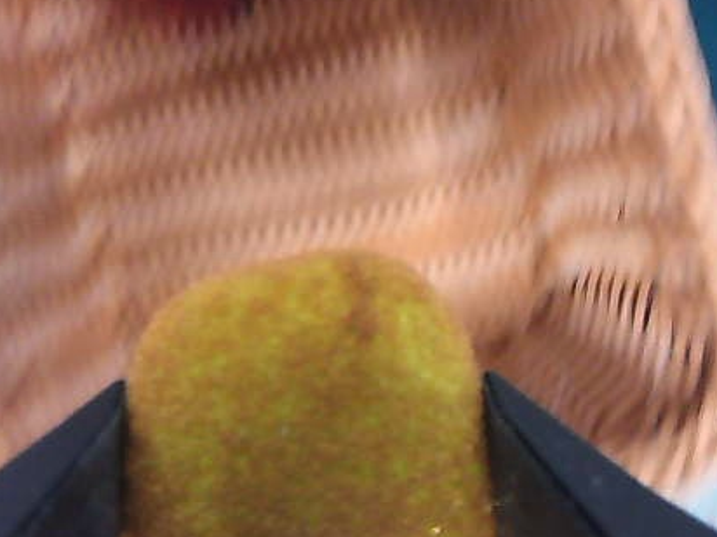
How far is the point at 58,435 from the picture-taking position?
0.102 metres

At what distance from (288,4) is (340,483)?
174mm

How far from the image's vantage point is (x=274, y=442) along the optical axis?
0.102m

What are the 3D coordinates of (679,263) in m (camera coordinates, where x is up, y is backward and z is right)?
(0.002, -0.197, 0.077)

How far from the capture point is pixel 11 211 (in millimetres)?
213

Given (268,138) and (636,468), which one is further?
(268,138)

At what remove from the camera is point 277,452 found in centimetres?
10.1

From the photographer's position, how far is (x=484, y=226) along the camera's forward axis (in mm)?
246

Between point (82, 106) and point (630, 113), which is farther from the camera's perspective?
point (82, 106)

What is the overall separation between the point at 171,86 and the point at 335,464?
0.554 ft

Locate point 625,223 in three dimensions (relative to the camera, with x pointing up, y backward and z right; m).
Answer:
(0.012, -0.209, 0.069)

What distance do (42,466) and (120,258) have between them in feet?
0.517

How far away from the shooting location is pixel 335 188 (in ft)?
0.801

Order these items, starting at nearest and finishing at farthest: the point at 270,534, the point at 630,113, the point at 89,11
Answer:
the point at 270,534, the point at 630,113, the point at 89,11

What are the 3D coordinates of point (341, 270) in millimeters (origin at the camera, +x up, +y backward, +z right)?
(0, -114, -2)

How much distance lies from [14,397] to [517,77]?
0.540 ft

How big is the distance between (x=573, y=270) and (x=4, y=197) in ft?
0.531

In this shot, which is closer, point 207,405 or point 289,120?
point 207,405

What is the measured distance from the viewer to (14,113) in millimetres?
220

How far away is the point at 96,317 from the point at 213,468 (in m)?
0.151

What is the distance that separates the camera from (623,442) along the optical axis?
20.2cm

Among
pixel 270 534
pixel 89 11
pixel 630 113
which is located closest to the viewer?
pixel 270 534

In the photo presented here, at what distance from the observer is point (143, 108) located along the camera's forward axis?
0.240 meters
